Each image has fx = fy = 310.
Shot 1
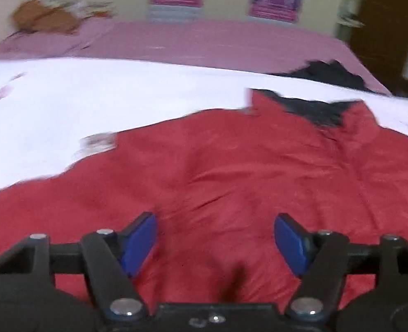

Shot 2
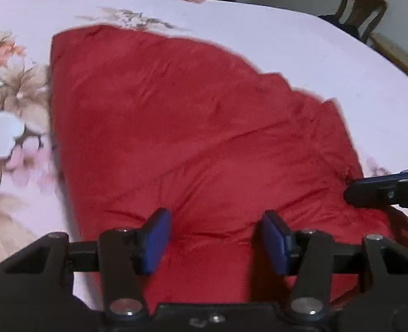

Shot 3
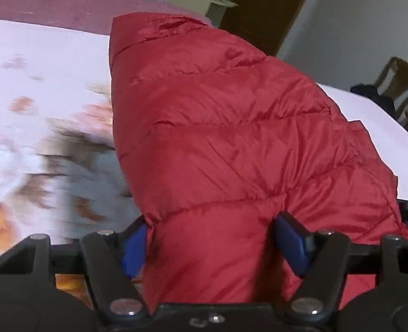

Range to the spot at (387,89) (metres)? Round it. Maybe 2.09 meters.
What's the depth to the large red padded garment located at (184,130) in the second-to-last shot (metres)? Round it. It's 0.18 meters away.
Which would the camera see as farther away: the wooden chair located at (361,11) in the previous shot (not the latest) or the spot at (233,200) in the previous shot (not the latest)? The wooden chair located at (361,11) in the previous shot (not the latest), by depth.
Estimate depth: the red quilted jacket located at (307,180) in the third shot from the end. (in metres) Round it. 0.28 meters from the camera.
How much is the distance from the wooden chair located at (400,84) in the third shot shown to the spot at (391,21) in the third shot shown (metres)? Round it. Around 0.63 meters.
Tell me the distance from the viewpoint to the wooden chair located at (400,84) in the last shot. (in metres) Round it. 1.96 meters.
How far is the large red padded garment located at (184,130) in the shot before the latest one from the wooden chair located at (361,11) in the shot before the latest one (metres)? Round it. Somewhere around 2.35 meters.
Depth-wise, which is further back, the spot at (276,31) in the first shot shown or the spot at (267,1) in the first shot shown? That would be the spot at (267,1) in the first shot shown.
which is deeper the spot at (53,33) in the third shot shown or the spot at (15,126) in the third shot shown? The spot at (53,33) in the third shot shown.
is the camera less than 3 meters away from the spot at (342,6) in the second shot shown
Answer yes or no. yes
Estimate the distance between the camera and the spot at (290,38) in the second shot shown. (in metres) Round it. Maybe 0.59 meters.
